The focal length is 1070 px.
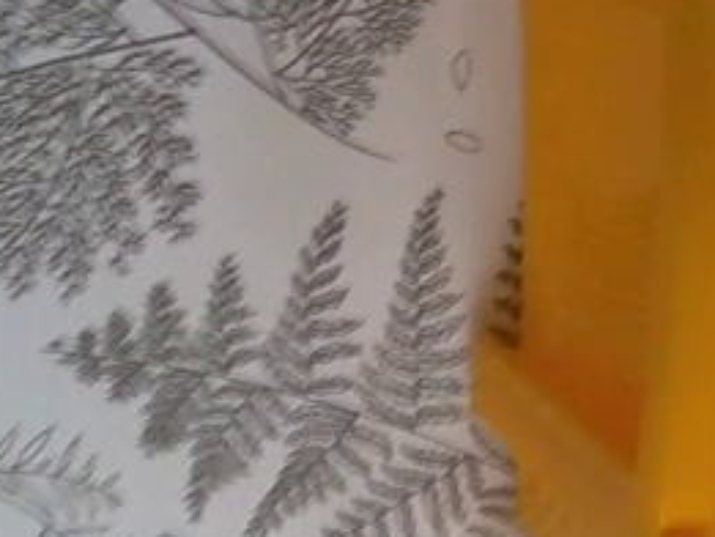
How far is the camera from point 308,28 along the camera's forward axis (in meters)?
0.181

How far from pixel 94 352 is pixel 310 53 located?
6.2 centimetres

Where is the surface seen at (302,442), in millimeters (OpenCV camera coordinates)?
(-10, 32, 194)

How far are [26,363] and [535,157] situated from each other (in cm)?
9.4

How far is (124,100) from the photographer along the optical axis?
17.7 cm

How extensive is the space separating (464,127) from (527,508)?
74 mm

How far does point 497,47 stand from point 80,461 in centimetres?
10.2

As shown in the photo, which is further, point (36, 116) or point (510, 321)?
point (510, 321)

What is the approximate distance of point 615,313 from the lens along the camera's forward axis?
149mm

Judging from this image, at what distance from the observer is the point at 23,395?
182mm

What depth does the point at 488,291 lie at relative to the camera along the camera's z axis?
0.643 feet

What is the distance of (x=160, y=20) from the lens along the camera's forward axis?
17.6cm

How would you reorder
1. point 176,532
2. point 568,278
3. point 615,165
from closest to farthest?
point 615,165 → point 568,278 → point 176,532

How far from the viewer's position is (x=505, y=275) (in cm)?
19.6

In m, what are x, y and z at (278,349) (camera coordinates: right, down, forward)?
(-0.014, 0.014, 0.190)

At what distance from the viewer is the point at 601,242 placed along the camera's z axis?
0.514 feet

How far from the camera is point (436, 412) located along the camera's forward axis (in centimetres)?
19.8

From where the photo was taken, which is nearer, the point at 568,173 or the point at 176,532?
the point at 568,173

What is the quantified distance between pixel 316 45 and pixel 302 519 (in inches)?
3.35

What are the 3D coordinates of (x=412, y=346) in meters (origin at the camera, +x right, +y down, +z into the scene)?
(0.010, 0.014, 0.195)

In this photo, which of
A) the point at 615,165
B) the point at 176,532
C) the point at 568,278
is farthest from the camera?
the point at 176,532

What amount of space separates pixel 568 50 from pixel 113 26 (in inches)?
2.86
